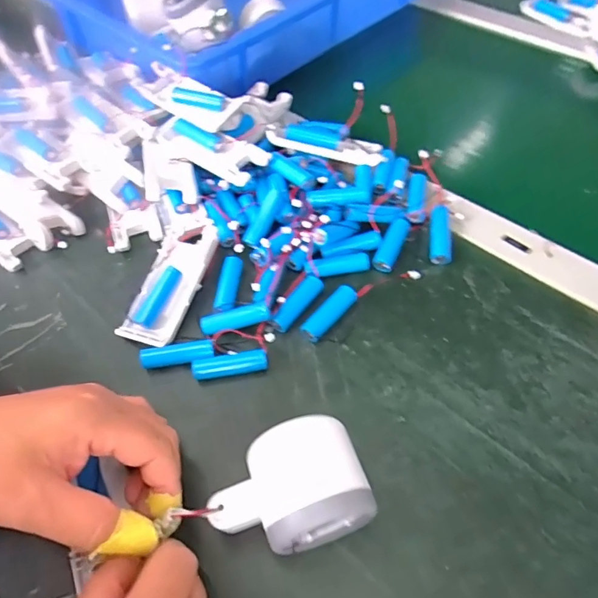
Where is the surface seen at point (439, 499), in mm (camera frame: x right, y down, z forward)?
(84, 119, 270)

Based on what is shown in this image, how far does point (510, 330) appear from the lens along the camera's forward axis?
33.7 centimetres

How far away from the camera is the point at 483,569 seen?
249 mm

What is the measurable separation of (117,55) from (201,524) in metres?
0.446

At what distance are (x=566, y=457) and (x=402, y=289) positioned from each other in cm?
15.6

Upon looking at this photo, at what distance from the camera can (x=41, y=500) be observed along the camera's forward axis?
0.203 meters

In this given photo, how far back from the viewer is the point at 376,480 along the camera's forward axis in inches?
10.95

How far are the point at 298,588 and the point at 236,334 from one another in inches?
6.52

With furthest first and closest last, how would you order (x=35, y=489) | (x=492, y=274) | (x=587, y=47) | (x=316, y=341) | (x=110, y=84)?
(x=587, y=47) → (x=110, y=84) → (x=492, y=274) → (x=316, y=341) → (x=35, y=489)

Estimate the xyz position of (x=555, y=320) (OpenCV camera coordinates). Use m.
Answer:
(0.190, 0.016, 0.338)

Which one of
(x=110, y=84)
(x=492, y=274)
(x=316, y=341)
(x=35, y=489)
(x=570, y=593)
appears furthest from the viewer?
(x=110, y=84)

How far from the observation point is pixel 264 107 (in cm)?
44.1

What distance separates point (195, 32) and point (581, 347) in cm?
42.1

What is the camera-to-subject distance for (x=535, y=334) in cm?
33.2

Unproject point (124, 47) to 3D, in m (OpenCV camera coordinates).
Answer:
(-0.170, -0.245, 0.444)

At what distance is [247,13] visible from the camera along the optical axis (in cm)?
49.6

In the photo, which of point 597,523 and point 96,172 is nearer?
point 597,523

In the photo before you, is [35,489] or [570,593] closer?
[35,489]

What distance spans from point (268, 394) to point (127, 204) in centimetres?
21.7

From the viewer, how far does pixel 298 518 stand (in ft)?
0.717

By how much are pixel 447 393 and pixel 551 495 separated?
8.2cm

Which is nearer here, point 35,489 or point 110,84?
point 35,489

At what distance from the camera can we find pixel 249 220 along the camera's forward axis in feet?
1.224
